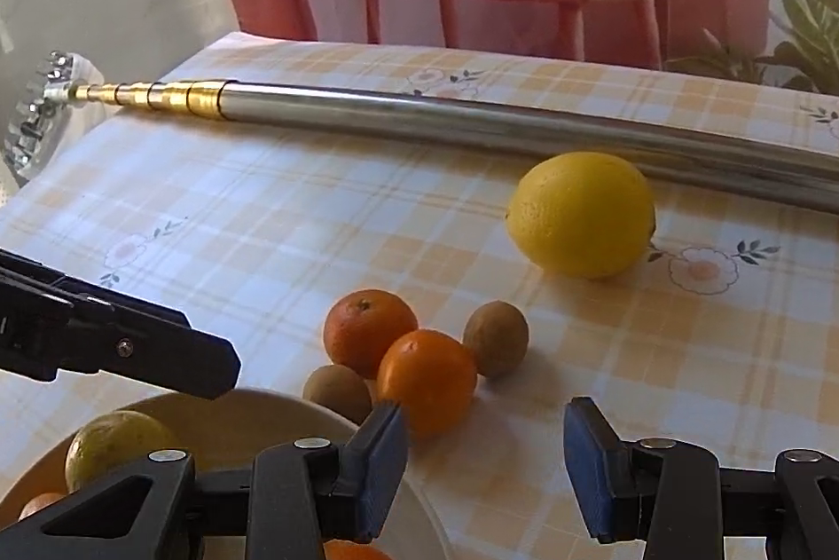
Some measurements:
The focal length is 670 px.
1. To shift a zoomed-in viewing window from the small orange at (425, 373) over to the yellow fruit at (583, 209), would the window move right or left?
Right
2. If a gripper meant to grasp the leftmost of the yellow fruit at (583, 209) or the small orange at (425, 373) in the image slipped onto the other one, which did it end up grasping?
The yellow fruit
